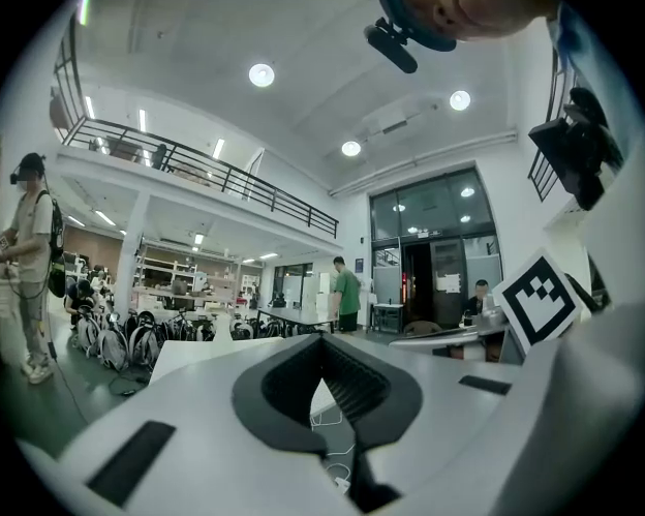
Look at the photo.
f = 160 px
Compute the depth of the surface at 239,123 in camera coordinates.
1) 9 ft
2) 4 ft
3) 6 ft
4) 14 ft
1) 9 ft

How far away does the surface at 185,203 sit from the point where this was shot?
1) 4 ft
2) 7 ft
2) 7 ft

Depth estimate for the surface at 343,184, please.
1) 6 ft
2) 3 ft
3) 17 ft
4) 10 ft
3) 17 ft

Camera distance of the surface at 207,179?
1) 4 ft
2) 2 ft
3) 8 ft
4) 17 ft
3) 8 ft

From where this photo was taken, how far away is the surface at 451,282?
1) 5 ft
2) 14 ft
3) 7 ft
4) 10 ft
4) 10 ft

How far from the camera would you say the surface at 228,241 is?
1) 14 ft
2) 149 ft
3) 68 ft
4) 31 ft
1) 14 ft

Distance from the surface at 185,203 to the surface at 228,241?
1) 14 ft
2) 28 ft
3) 8 ft
4) 4 ft
3) 8 ft

